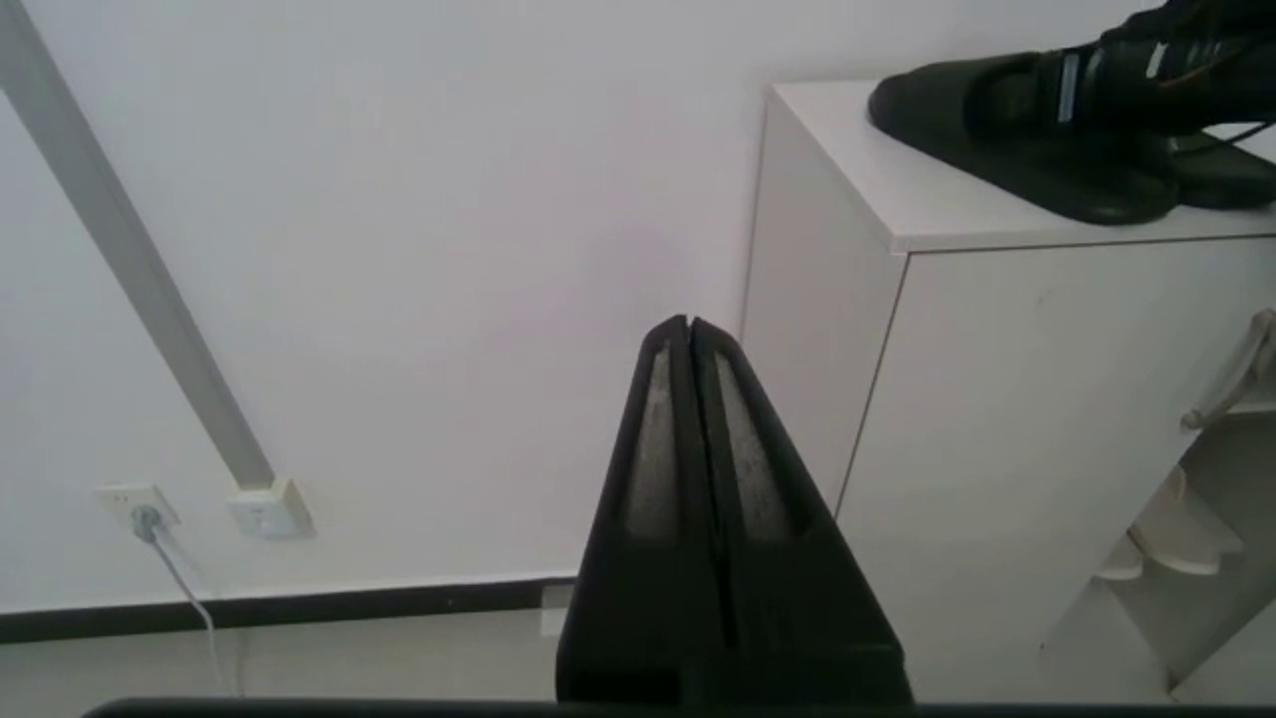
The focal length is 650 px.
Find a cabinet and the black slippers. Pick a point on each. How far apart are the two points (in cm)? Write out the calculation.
Cabinet: pixel (997, 399), depth ≈ 33.9 cm
Black slippers: pixel (1029, 106), depth ≈ 32.2 cm
Offset in the image plane ≈ 14.8 cm
Depth offset = 33.9 - 32.2 = 1.7 cm
Straight-line distance = √(offset in the image plane² + depth offset²) = √(14.8² + 1.7²) = 14.9 cm
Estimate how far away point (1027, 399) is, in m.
0.342
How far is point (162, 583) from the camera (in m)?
0.742
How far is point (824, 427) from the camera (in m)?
0.394
